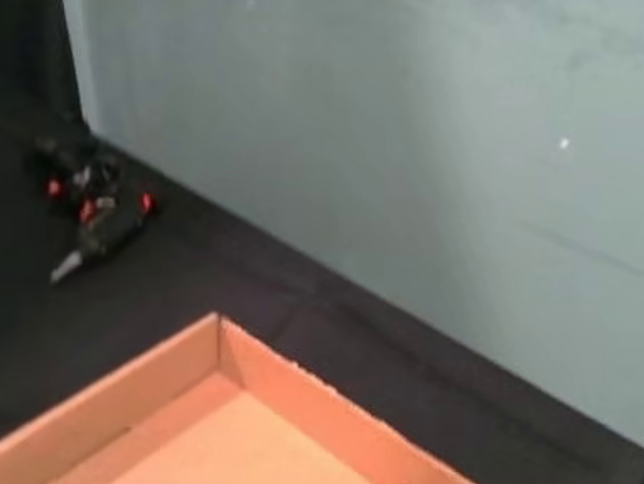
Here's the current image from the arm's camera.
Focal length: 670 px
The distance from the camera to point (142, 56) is 96.0 cm.
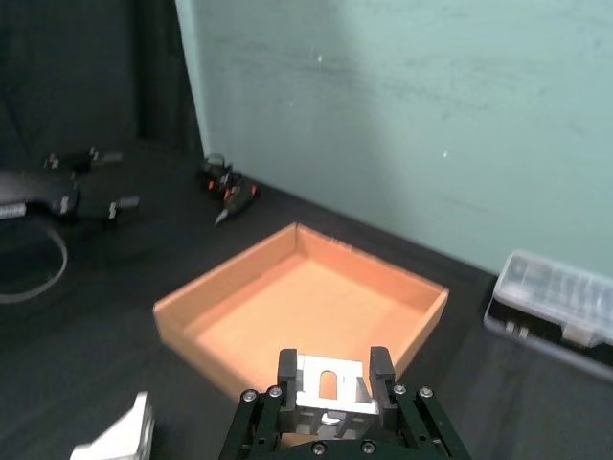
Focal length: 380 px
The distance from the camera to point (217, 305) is 39.9 cm.
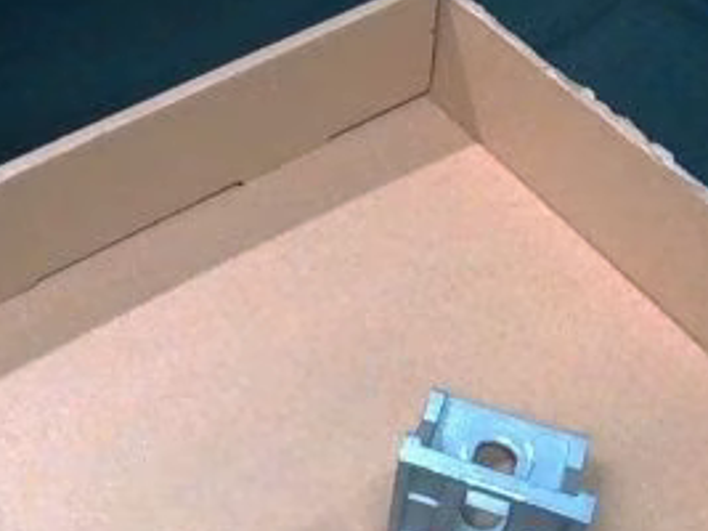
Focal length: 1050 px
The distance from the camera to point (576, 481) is 23.6 cm.
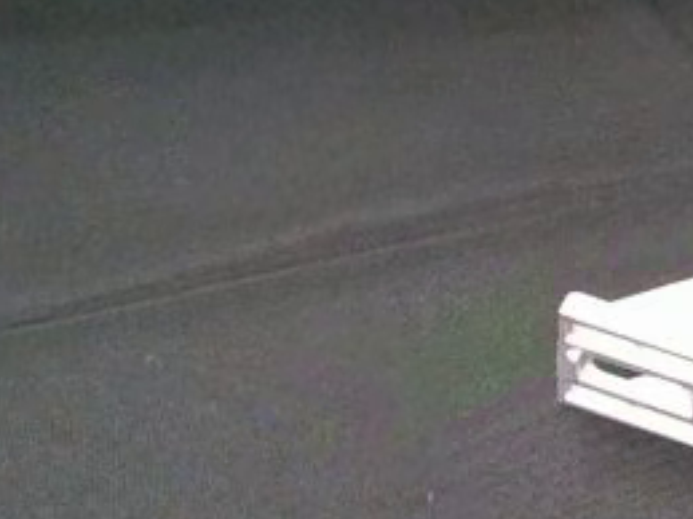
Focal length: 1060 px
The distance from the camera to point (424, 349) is 27.4 cm.
